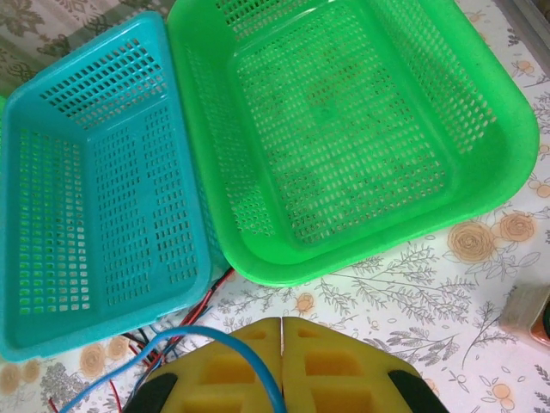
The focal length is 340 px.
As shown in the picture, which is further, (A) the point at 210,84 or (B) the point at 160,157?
(B) the point at 160,157

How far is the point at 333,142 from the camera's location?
15.32 inches

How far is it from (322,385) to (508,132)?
267mm

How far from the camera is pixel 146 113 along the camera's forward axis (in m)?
0.497

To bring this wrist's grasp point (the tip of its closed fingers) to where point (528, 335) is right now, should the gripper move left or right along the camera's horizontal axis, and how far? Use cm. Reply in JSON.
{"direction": "right", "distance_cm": 17.4}

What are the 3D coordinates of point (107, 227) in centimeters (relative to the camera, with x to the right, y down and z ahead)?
(-23.8, 3.0, 46.8)

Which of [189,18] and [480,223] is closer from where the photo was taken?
[480,223]

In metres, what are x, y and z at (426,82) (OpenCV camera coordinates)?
(0.155, -0.129, 0.347)

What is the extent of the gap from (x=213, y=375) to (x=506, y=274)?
324 millimetres

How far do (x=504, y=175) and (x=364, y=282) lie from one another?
16.1 cm

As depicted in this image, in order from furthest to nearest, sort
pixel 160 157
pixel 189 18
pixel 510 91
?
1. pixel 160 157
2. pixel 189 18
3. pixel 510 91

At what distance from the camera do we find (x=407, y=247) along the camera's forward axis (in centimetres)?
33.8

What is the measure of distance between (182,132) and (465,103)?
263mm

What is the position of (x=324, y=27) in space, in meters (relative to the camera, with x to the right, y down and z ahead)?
(0.061, -0.231, 0.432)

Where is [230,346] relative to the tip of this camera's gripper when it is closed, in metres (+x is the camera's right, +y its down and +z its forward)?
(-0.011, -0.005, -0.020)

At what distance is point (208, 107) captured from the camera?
37.3 centimetres

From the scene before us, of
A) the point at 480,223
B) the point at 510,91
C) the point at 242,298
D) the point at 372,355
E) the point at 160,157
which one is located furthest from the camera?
the point at 160,157

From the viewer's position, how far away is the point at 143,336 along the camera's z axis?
410 mm

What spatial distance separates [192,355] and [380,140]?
34.4cm

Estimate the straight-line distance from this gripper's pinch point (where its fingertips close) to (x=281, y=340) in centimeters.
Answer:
1.7

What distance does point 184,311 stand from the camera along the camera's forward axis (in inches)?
15.82

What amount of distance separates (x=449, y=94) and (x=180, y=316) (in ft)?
1.234

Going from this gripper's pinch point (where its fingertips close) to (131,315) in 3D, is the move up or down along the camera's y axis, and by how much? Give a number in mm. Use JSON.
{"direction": "down", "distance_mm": 62}

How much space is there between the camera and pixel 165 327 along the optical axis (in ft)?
1.325

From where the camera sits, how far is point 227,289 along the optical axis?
0.391 m

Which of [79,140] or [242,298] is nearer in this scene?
[242,298]

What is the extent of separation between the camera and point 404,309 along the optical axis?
0.325 metres
